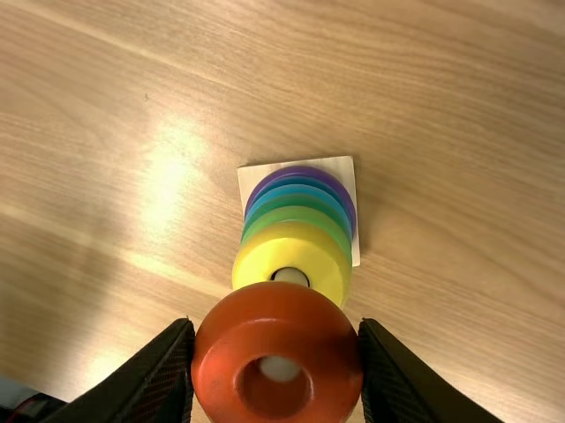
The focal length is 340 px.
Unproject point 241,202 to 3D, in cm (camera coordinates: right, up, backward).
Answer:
(-2.6, 0.8, -25.7)

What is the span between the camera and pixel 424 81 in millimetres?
241

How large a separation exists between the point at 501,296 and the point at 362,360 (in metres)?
0.250

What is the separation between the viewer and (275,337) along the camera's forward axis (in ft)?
0.267

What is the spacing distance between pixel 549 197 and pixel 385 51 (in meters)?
0.165

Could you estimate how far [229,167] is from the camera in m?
0.269

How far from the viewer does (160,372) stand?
6.8cm

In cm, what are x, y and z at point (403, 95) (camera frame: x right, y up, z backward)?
(9.1, 8.5, -24.5)

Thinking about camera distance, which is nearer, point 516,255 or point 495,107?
point 495,107

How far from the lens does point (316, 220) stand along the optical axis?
6.25 inches

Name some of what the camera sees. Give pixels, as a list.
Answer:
- yellow ring (291, 250)
- orange ring (274, 303)
- purple ring (348, 204)

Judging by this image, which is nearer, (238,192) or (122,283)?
(238,192)

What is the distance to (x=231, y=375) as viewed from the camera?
8.4cm

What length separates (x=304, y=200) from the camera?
0.180 m

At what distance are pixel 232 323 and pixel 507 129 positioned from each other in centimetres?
25.5

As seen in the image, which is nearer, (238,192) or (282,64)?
(282,64)

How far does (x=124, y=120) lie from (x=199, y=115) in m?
0.061

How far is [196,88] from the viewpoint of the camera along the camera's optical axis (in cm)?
25.6
